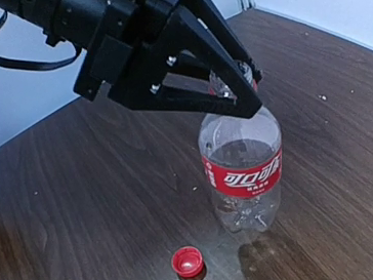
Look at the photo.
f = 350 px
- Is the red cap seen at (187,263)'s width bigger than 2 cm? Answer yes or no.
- yes
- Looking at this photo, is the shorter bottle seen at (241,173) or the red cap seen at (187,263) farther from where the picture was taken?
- the red cap
